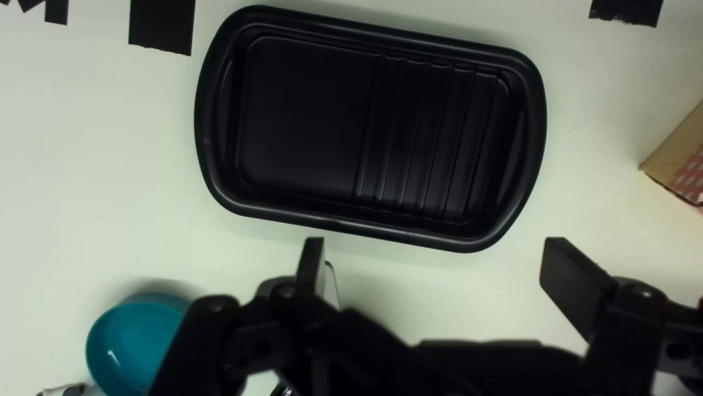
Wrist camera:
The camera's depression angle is 76 degrees.
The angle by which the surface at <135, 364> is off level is 3 degrees.
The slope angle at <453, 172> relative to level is 1 degree.
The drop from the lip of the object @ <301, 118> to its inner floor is 1.1 inches.
